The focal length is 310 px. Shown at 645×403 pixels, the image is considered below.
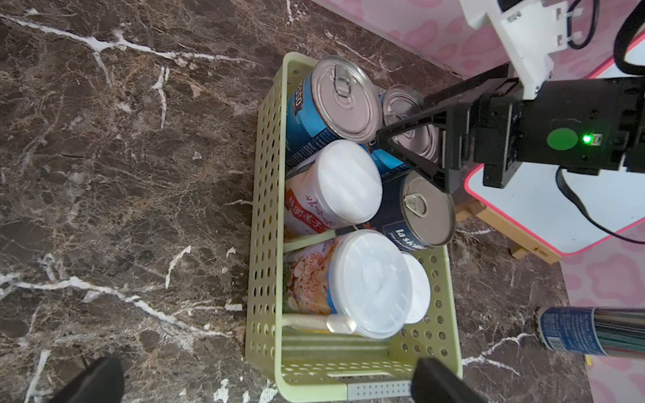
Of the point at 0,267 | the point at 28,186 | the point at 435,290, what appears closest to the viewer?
the point at 0,267

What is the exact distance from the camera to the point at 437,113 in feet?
0.823

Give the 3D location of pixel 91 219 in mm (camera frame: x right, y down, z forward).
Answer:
(-200, 15, 238)

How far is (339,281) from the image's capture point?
0.198 m

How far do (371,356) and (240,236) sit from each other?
0.206 metres

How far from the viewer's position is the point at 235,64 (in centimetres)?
36.9

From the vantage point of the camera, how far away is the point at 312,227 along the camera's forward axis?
0.275 m

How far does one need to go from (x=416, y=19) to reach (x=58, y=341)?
0.645 m

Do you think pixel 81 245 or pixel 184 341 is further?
pixel 184 341

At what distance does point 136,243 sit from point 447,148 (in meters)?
0.265

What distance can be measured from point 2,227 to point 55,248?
0.129ft

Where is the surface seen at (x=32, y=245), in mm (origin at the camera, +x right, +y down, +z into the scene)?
(-230, 33, 209)

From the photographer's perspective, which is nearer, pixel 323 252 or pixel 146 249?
pixel 323 252

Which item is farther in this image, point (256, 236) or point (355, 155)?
point (256, 236)

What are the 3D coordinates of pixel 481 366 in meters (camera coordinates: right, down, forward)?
(0.219, 0.219, 0.490)

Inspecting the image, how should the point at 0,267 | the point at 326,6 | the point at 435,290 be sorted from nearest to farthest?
the point at 0,267, the point at 435,290, the point at 326,6

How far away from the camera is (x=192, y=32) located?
0.343 metres

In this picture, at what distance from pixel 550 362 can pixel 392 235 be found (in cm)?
46.7

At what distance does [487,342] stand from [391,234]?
305 mm

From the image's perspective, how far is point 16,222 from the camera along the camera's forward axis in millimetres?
206

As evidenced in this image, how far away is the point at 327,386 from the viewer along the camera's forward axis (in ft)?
0.795

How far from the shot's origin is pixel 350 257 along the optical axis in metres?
0.207

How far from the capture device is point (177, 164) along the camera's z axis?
29.5 centimetres
